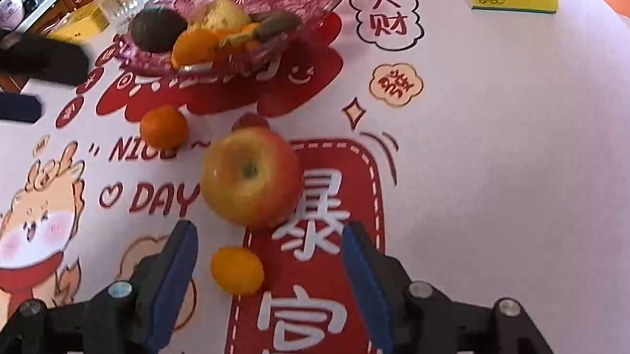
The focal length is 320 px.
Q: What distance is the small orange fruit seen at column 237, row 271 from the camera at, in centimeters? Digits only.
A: 17.9
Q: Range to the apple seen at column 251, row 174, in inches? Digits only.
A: 7.6
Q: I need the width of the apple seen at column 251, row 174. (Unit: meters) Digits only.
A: 0.063
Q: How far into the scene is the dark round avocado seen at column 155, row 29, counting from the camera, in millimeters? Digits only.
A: 312
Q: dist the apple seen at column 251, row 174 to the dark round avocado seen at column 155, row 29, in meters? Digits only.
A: 0.214
